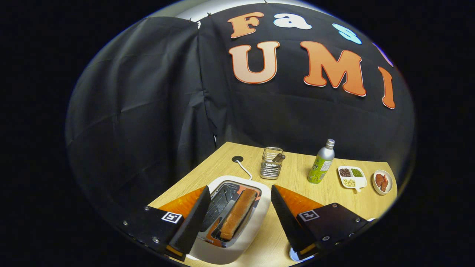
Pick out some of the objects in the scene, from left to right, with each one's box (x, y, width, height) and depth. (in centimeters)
orange letter: [229, 41, 51, 42], 61.1 cm
metal wire basket: [260, 147, 23, 32], 39.5 cm
green aluminum bottle: [307, 139, 28, 45], 30.7 cm

